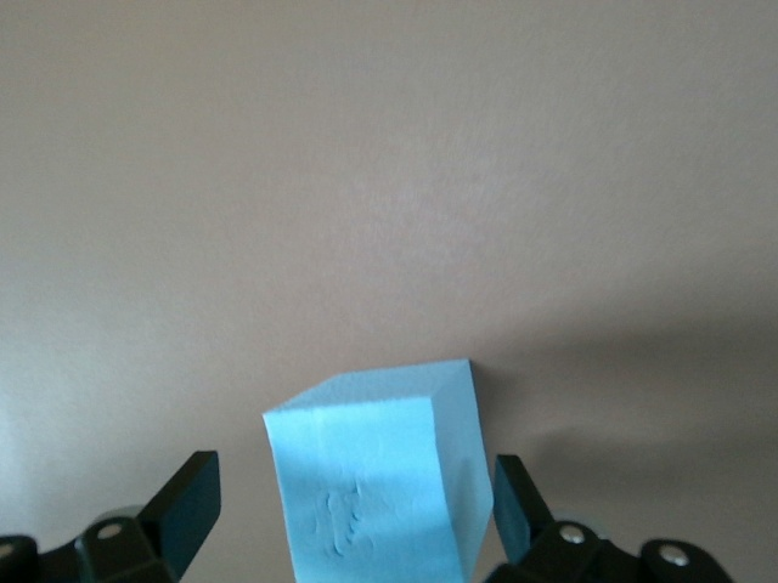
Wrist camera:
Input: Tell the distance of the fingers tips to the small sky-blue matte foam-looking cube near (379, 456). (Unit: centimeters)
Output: 3.0 centimeters
